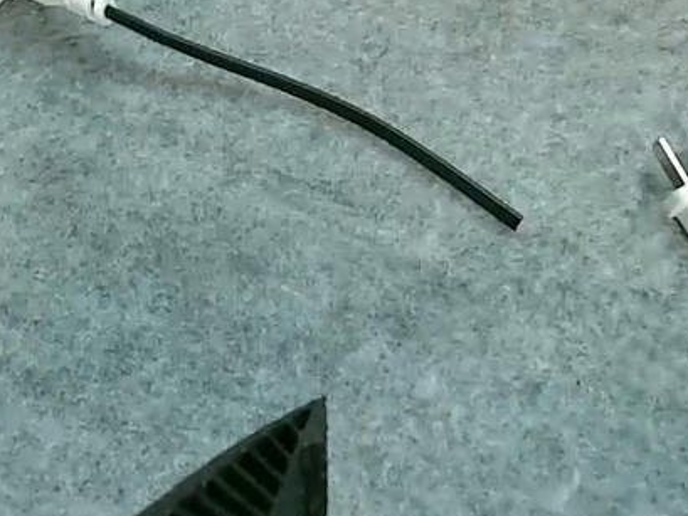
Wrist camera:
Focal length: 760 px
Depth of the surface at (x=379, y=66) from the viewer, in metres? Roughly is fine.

0.22 metres

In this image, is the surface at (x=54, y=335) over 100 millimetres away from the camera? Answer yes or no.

Yes

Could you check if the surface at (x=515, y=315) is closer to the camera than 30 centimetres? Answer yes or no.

Yes

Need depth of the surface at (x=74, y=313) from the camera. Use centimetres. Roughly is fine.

20 centimetres

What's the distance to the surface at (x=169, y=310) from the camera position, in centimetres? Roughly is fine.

20 centimetres

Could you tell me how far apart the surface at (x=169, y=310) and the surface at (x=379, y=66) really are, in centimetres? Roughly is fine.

9 centimetres

